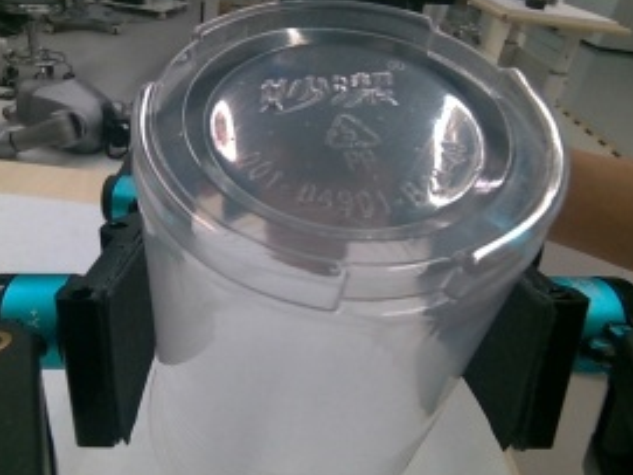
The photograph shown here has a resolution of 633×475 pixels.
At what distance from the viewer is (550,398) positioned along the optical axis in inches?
3.31

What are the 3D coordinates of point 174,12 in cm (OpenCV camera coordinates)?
(-133.2, -209.6, 461.2)

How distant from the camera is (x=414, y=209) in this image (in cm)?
6.9

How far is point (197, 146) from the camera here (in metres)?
0.070

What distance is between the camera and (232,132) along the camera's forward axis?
0.073 m

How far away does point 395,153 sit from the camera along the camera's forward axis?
2.92 inches

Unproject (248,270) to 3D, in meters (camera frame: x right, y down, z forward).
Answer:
(-0.009, 0.004, 0.063)

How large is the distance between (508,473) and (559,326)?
31.8 centimetres

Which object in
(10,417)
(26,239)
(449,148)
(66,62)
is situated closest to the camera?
(10,417)

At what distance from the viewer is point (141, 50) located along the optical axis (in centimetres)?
332.3

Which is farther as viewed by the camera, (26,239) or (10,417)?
(26,239)

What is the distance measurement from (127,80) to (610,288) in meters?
2.993

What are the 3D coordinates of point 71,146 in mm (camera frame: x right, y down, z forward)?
(-895, -334, 1756)

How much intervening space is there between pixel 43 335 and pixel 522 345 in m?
0.076

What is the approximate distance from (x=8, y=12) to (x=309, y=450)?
111.19 inches

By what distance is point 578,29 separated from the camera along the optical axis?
2.442m

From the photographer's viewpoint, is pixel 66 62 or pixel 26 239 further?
pixel 66 62

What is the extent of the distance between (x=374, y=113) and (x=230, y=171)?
24mm

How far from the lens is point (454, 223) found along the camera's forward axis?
0.224 feet

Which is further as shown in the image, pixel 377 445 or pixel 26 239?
pixel 26 239

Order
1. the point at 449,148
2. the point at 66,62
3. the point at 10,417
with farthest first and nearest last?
the point at 66,62
the point at 449,148
the point at 10,417

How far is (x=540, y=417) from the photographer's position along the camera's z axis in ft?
0.280
